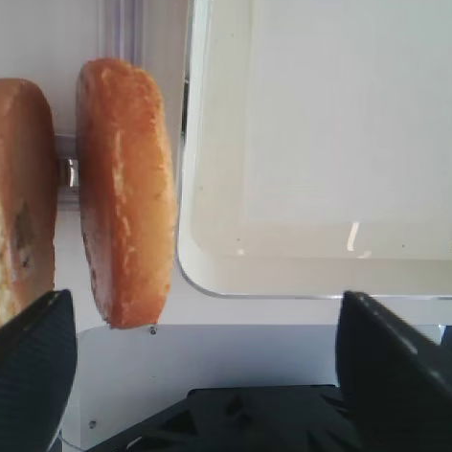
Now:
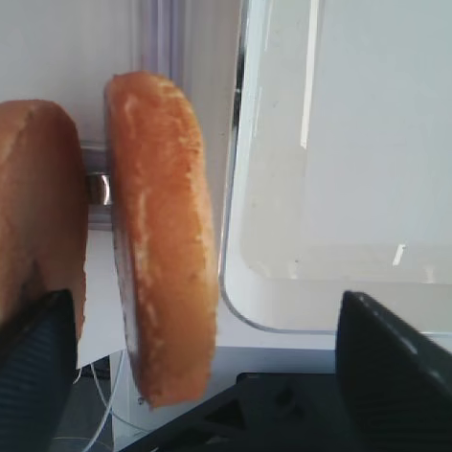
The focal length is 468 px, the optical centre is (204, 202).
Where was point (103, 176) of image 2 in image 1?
[71, 160]
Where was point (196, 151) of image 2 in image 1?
[158, 106]
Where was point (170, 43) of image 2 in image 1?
[131, 47]
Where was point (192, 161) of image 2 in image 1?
[155, 112]
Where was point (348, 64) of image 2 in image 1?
[274, 69]
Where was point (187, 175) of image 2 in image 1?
[151, 121]
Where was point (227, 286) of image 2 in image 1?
[180, 255]
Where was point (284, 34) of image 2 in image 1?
[223, 44]
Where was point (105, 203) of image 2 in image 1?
[72, 185]
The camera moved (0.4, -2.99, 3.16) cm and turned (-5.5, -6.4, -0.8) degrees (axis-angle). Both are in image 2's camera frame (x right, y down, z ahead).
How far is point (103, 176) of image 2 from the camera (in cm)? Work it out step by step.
In image 1: (71, 160)
Lens distortion: small
Without the rotation = (71, 160) rotated by (5.5, 6.4, 0.8) degrees = (126, 114)
Parallax in y = 114 - 176 = -62 px
Pixels from centre = 114 - 202 = -88 px
Depth = (focal length * move down - pixels from centre * move ahead) / parallax = (468 * (-2.99) - (-88) * 3.16) / (-62) = (-1399.32 - (-278.08)) / (-62) = -1121.24 / (-62) = 18.1 cm
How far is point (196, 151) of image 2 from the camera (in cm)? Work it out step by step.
In image 1: (158, 106)
Lens distortion: small
Without the rotation = (158, 106) rotated by (5.5, 6.4, 0.8) degrees = (212, 58)
Parallax in y = 58 - 151 = -93 px
Pixels from centre = 58 - 202 = -144 px
Depth = (focal length * move down - pixels from centre * move ahead) / parallax = (468 * (-2.99) - (-144) * 3.16) / (-93) = (-1399.32 - (-455.04)) / (-93) = -944.28 / (-93) = 10.2 cm
